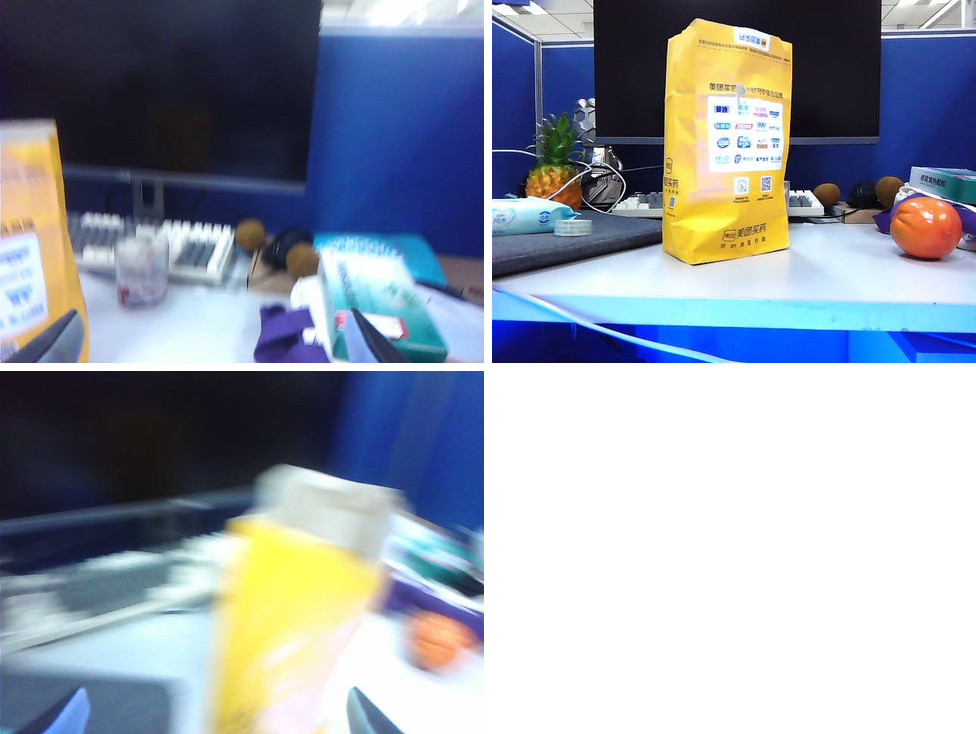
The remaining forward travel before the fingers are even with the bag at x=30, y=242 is 15.4 cm.
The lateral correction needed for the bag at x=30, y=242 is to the left.
